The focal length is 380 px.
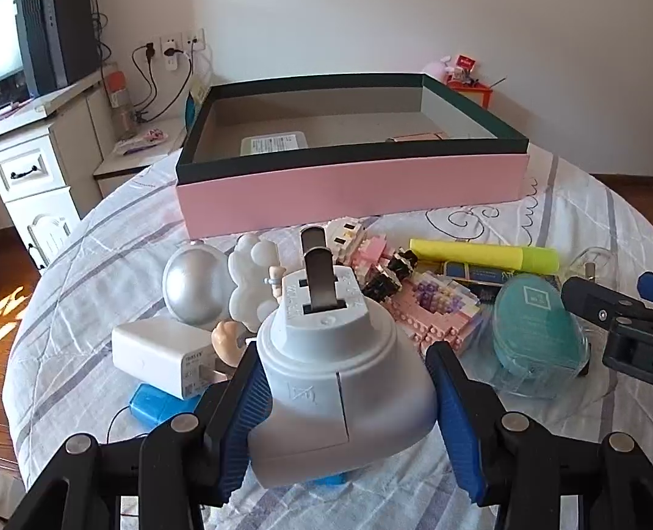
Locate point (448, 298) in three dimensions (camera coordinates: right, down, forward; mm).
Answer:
(65, 18, 193)

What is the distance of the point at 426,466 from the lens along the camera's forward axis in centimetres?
14.0

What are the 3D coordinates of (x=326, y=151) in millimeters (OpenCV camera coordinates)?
(-1, -78, 250)

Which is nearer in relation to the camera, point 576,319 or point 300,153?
point 576,319

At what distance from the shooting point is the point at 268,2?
1102 mm

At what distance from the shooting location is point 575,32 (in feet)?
4.014

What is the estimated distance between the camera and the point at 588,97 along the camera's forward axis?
144.6 cm

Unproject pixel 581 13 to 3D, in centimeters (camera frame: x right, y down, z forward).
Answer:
(118.7, -118.2, 116.0)

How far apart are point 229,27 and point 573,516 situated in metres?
1.496

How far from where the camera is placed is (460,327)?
6.81 inches

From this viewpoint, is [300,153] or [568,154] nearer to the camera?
[300,153]

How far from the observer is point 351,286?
3.77 inches

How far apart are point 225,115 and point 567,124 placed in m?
1.834

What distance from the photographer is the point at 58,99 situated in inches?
30.99

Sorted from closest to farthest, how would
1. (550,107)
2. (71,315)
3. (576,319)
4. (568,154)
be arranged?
(576,319) → (71,315) → (550,107) → (568,154)

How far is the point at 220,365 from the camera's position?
16.5 centimetres

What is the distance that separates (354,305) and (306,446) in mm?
39

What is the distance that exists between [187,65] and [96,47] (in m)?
0.377

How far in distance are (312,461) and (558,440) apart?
0.062 m

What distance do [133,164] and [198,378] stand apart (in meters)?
1.113

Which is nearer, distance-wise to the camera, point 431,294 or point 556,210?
point 431,294

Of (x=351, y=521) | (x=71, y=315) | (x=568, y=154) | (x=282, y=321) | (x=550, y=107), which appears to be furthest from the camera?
(x=568, y=154)

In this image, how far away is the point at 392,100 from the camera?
0.456m
